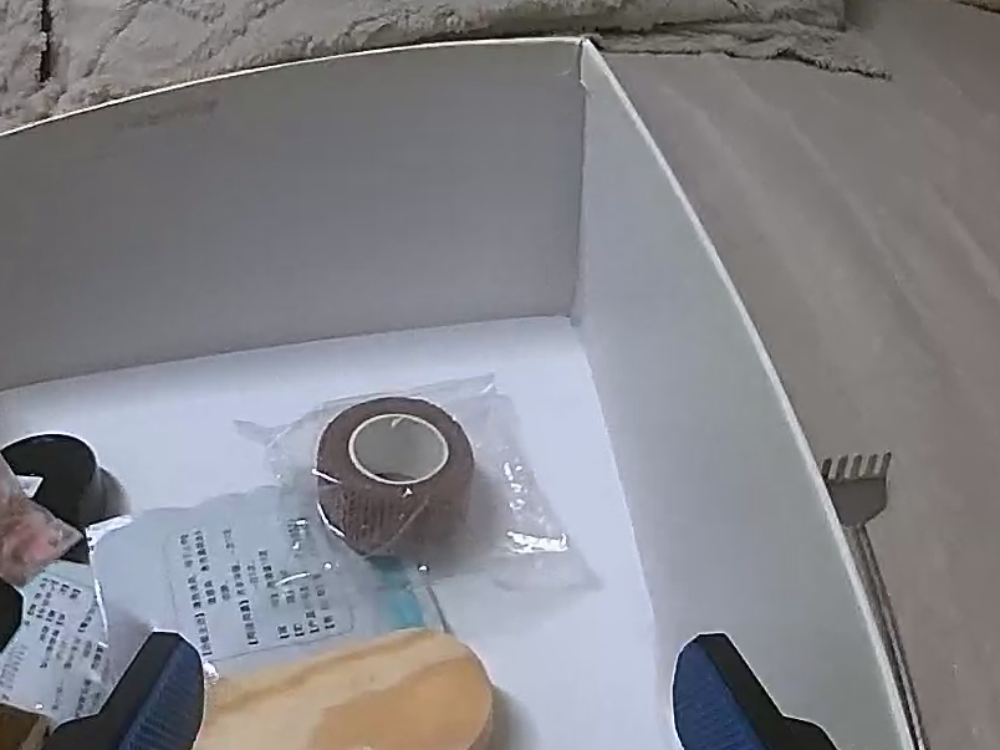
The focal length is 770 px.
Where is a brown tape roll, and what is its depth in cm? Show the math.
Position in the image: (397, 467)
Endpoints: (317, 478), (474, 473)
Size in the image = sqrt((474 - 317)^2 + (478 - 473)^2) = 157 px
Actual size ≈ 4.4 cm
Distance = focal length * actual size / size in the image = 770 * 4.4 / 157 = 21.6 cm
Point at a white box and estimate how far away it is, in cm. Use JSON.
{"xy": [141, 275], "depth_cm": 25.7}
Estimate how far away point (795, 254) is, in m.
0.34
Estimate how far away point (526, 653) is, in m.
0.21
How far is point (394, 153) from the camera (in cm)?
23.0
